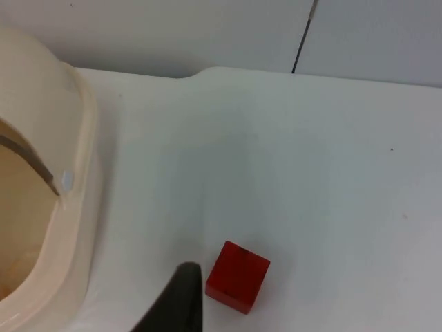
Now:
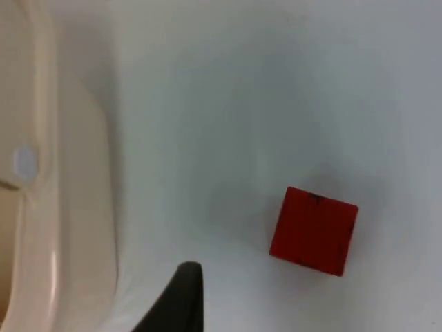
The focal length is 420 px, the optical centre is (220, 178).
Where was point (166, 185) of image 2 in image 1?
[139, 230]
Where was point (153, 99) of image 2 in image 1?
[142, 169]
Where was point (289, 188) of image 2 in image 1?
[227, 241]
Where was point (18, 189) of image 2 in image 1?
[58, 195]
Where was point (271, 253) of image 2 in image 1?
[207, 283]
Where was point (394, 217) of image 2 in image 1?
[297, 280]
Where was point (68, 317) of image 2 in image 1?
[63, 289]
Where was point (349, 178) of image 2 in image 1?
[270, 248]
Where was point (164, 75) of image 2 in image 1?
[154, 154]
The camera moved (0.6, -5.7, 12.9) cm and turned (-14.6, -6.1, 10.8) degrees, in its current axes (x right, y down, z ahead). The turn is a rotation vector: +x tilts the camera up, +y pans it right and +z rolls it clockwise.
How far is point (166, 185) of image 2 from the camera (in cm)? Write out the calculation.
Match in image 1: (139, 230)
Lens distortion: small
With the camera's turn undone = (139, 230) rotated by (14.6, 6.1, -10.8) degrees = (186, 133)
Shift in y = 133 - 185 = -52 px
Pixels from centre = 133 - 178 = -45 px
Depth = (focal length * move down - pixels from centre * move ahead) / shift = (420 * (-5.7) - (-45) * 12.9) / (-52) = (-2394 - (-580.5)) / (-52) = -1813.5 / (-52) = 34.9 cm
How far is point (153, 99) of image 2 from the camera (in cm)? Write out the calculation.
Match in image 1: (142, 169)
Lens distortion: small
With the camera's turn undone = (142, 169) rotated by (14.6, 6.1, -10.8) degrees = (175, 72)
Shift in y = 72 - 99 = -27 px
Pixels from centre = 72 - 178 = -106 px
Depth = (focal length * move down - pixels from centre * move ahead) / shift = (420 * (-5.7) - (-106) * 12.9) / (-27) = (-2394 - (-1367.4)) / (-27) = -1026.6 / (-27) = 38.0 cm
